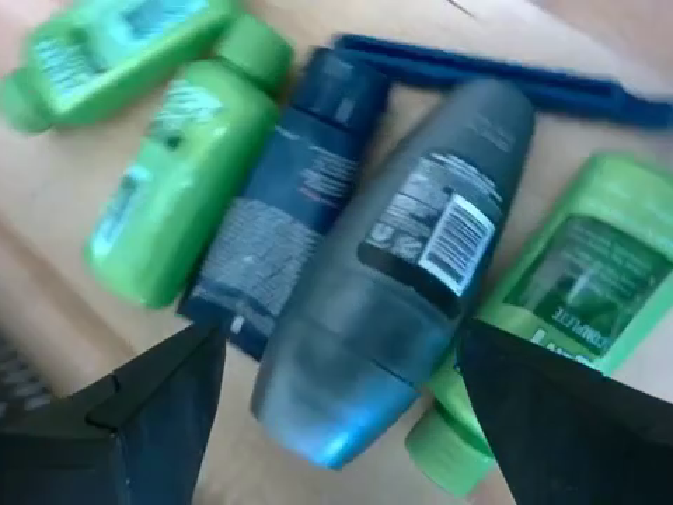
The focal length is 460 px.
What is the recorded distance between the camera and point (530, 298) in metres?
0.12

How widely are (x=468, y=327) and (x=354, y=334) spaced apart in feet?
0.09

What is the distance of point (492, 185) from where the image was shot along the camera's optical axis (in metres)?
0.12

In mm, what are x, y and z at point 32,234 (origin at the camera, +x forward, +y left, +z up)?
(180, 128, 7)

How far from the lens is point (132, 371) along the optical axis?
0.238 ft

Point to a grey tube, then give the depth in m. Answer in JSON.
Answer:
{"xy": [410, 267], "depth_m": 0.113}

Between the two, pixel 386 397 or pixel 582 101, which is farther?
pixel 582 101

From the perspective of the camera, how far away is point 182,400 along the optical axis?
3.02 inches

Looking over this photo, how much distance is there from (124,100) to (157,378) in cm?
12.7

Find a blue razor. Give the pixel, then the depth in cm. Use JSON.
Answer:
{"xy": [539, 90], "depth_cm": 13.9}

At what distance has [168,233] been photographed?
14.3 centimetres

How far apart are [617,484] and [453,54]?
12.5 cm

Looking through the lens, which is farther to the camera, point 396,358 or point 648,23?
point 648,23

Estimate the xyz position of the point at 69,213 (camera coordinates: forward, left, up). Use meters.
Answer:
(0.177, 0.109, 0.016)

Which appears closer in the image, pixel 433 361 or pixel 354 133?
pixel 433 361

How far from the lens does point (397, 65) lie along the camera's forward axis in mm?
147

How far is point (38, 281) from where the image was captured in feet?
0.59

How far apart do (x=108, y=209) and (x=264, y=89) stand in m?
0.07

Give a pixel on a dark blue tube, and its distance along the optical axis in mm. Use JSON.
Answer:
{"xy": [297, 183], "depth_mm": 138}

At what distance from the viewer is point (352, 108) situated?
0.14 meters
